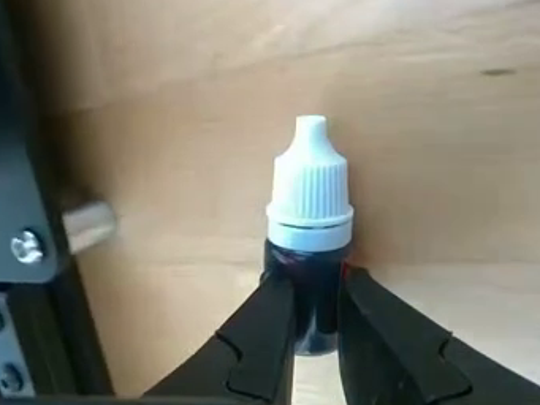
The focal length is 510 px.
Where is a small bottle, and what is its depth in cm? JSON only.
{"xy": [311, 212], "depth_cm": 10.3}
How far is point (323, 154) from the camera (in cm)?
10.5
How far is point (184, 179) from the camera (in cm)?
13.3
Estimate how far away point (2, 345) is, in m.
0.15
